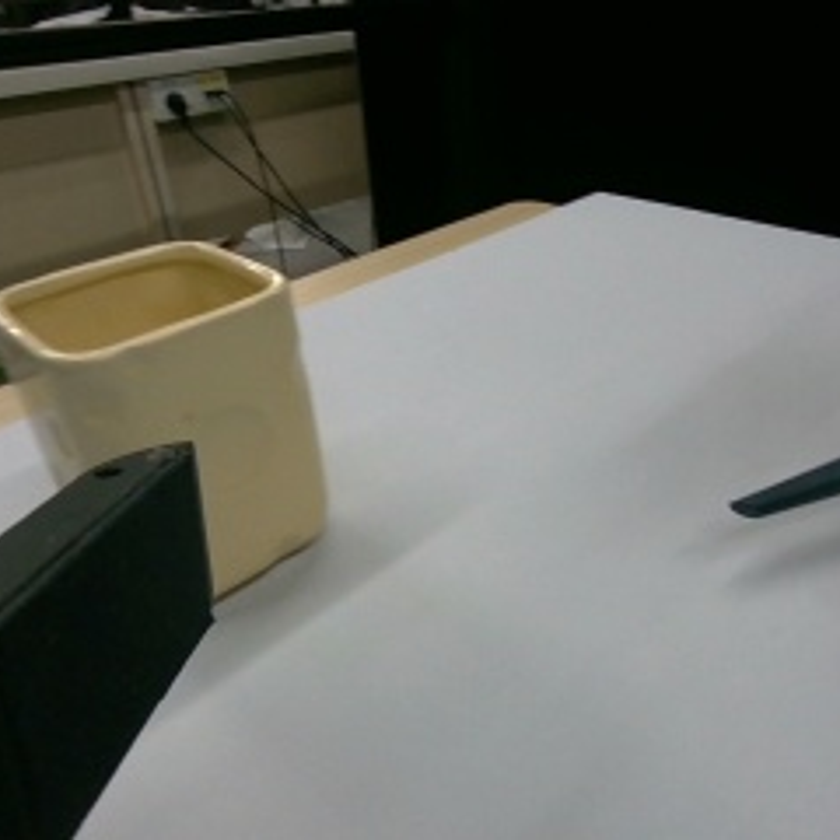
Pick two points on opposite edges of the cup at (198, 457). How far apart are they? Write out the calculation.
Actual span ≈ 13.0 cm
Opposite edges: (121, 256), (246, 583)
Apparent span = √((246 - 121)² + (583 - 256)²) = 350 px
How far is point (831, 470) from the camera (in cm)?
28.4
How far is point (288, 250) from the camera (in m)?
1.897
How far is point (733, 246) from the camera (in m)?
0.592
